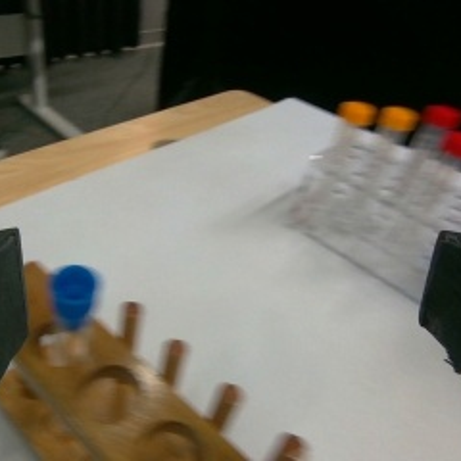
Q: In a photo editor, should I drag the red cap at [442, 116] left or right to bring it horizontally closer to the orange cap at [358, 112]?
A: left
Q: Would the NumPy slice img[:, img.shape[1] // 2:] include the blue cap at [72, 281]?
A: no
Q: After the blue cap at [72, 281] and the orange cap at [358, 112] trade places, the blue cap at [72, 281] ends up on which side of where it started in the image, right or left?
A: right
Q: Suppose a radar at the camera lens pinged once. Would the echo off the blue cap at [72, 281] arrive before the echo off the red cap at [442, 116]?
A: yes
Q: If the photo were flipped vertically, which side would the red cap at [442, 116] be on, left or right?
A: right
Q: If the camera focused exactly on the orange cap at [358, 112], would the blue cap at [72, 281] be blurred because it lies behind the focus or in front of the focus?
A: in front of the focus
